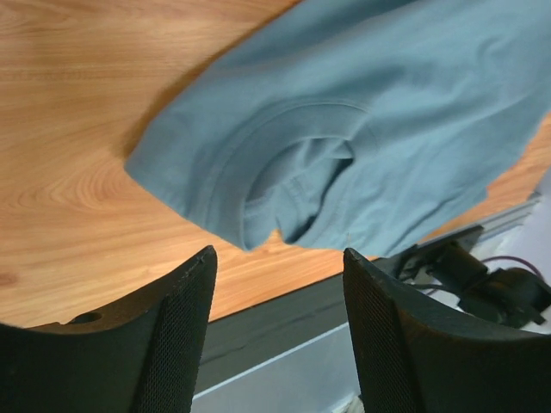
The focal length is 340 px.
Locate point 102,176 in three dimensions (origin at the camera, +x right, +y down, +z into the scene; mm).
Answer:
(-102, -18, 189)

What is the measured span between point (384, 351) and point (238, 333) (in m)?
0.29

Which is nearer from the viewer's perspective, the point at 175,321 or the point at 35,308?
the point at 175,321

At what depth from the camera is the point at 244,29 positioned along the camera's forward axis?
0.601ft

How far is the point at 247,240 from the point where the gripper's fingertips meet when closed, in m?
0.05

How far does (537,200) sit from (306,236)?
0.61 meters

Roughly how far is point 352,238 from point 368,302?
0.25 metres

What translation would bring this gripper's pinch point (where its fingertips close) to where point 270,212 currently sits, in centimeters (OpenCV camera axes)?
(-0.5, -1.9, 5.1)

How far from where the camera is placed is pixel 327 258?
1.208ft

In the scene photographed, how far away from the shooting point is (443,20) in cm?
23.6

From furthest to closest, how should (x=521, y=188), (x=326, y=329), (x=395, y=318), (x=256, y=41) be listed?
(x=521, y=188)
(x=326, y=329)
(x=256, y=41)
(x=395, y=318)

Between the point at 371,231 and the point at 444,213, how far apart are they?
119mm

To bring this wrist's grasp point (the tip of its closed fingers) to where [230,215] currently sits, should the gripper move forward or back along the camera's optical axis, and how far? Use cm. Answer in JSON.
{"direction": "forward", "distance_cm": 4.5}

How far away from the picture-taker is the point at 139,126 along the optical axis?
0.18 metres

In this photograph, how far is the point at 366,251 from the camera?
387 mm

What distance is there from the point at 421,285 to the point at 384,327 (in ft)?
1.58

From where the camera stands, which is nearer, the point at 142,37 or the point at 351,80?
the point at 142,37

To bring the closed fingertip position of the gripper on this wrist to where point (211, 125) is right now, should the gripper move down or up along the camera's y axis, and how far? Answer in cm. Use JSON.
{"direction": "up", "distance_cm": 6.8}

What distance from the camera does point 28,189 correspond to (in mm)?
172

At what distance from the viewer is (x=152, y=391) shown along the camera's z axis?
0.07 meters

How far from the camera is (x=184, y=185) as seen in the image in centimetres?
19.7

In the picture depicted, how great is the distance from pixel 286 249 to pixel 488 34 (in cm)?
24.8

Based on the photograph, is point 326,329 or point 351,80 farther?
point 326,329

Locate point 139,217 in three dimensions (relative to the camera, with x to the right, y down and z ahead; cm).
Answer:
(-9.2, 0.5, 21.6)

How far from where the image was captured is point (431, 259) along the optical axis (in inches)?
19.70

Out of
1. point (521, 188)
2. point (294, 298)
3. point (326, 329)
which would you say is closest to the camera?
point (294, 298)

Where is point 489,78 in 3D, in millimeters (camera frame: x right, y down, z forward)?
(182, -114, 291)
